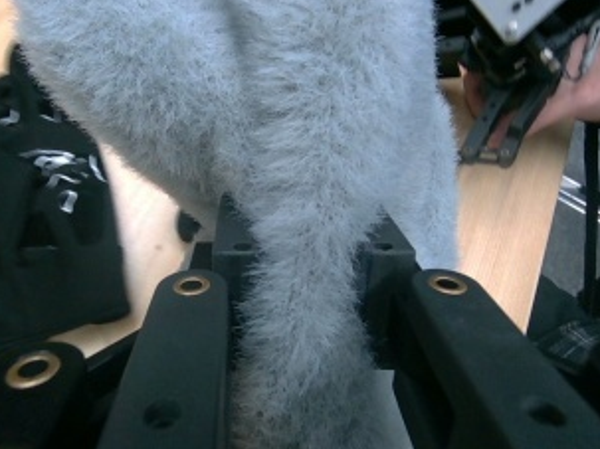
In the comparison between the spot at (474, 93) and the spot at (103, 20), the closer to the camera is the spot at (103, 20).
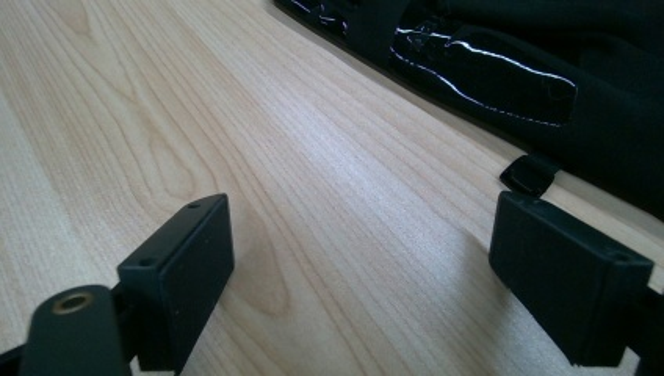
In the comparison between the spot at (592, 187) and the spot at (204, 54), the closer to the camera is the spot at (592, 187).
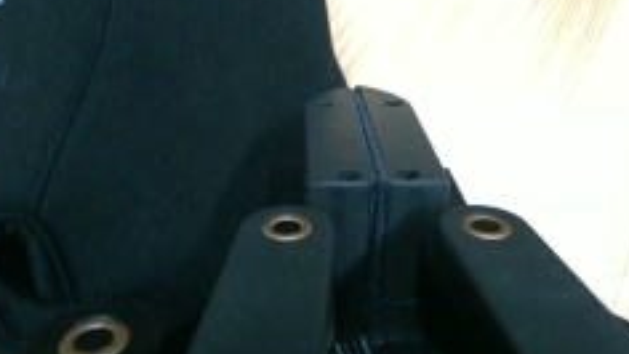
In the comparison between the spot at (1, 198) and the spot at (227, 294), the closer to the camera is the spot at (227, 294).
